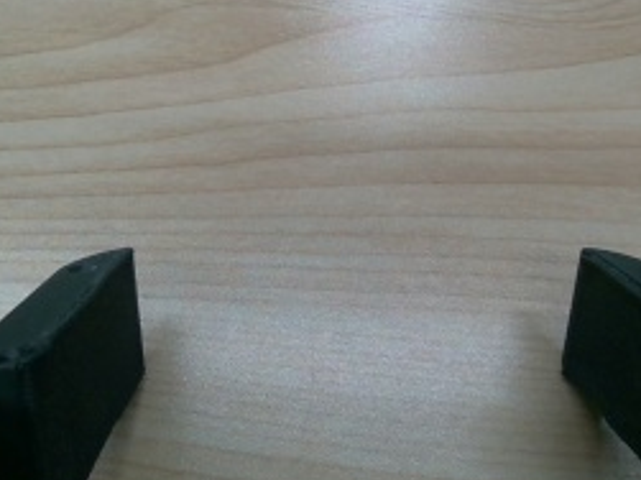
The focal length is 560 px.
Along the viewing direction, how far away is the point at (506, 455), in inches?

3.8 in

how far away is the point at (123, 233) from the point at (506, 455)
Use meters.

0.086 m

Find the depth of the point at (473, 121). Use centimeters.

13.4 cm

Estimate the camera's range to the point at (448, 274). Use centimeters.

11.4 cm

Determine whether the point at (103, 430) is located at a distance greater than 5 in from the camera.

no

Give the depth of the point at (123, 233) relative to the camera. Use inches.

4.6 in

